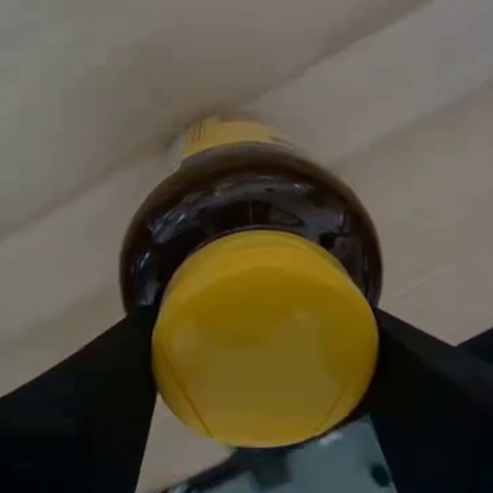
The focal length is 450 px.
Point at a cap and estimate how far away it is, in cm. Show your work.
Location: (266, 333)
Opposite edges: (154, 338), (377, 338)
Size in the image = 377 − 154 = 223 px
True size ≈ 4.3 cm
Depth = focal length × true size ÷ size in the image = 450 × 4.3 ÷ 223 = 8.7 cm
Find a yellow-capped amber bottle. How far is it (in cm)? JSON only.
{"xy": [251, 254], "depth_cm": 8.4}
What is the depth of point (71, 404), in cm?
6.0
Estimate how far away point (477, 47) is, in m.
0.205
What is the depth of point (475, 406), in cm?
6.2
